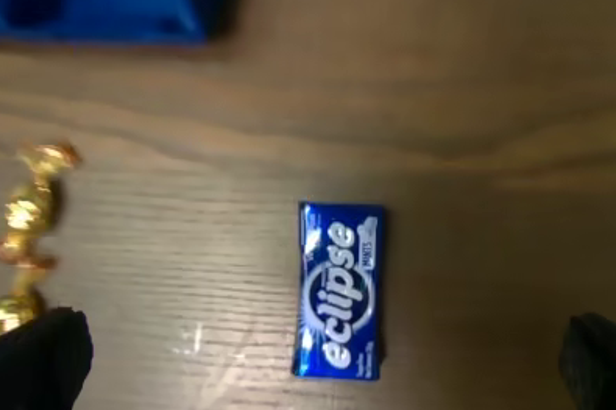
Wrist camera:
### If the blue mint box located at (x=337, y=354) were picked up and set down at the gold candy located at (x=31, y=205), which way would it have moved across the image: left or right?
left

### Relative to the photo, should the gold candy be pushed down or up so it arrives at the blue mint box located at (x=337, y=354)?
down

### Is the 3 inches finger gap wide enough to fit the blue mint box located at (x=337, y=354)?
yes

